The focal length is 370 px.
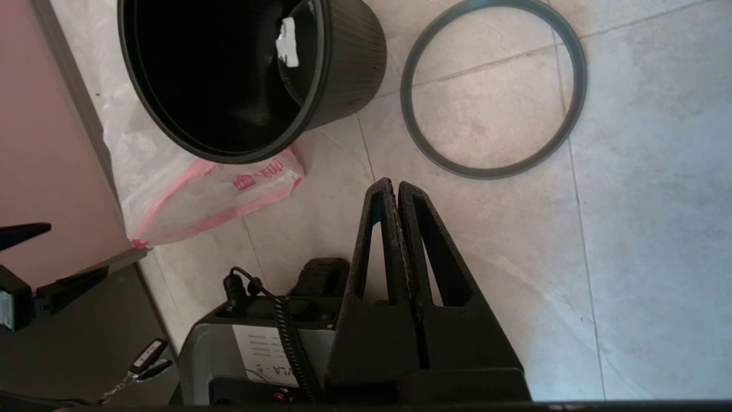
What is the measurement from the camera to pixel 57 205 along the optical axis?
2.382 ft

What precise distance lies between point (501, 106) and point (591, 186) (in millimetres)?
172

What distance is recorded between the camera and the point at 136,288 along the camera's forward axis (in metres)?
0.914

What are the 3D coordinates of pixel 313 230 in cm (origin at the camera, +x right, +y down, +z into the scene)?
(-10.3, 4.7, 71.1)

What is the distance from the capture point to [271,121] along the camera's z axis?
0.549 meters

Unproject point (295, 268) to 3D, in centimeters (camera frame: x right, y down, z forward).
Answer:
(-14.8, 12.8, 75.4)

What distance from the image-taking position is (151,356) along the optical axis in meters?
0.525

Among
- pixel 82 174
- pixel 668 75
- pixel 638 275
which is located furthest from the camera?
pixel 82 174

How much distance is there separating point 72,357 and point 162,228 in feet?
1.753

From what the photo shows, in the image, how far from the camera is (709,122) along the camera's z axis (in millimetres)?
454

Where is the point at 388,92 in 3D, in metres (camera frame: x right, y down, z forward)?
(0.033, -0.180, 0.583)

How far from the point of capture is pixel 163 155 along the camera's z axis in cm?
46.1

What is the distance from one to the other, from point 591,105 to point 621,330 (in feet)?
1.157

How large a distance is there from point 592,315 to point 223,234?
28.04 inches

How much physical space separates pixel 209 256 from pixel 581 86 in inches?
30.69

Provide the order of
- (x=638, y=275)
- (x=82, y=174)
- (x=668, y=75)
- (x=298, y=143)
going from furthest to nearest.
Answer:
(x=82, y=174)
(x=298, y=143)
(x=638, y=275)
(x=668, y=75)

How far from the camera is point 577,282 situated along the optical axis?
568 mm

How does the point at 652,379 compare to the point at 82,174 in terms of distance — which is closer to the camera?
the point at 652,379

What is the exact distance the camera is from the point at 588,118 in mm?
498

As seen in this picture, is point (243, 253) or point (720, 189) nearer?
point (720, 189)

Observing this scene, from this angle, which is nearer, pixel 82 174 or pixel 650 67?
pixel 650 67

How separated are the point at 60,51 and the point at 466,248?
926 millimetres

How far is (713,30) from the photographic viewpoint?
16.79 inches
